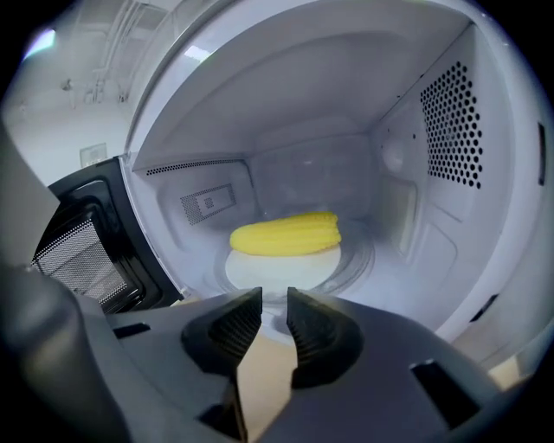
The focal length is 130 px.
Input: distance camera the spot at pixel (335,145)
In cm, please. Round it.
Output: 21 cm from the camera.
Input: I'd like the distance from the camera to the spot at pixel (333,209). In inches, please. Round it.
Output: Close to 11 in.
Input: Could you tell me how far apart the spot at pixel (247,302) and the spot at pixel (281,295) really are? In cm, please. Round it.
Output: Close to 5 cm.
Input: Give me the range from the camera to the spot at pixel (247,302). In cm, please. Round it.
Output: That's 8 cm.
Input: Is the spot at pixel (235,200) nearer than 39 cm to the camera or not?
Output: yep
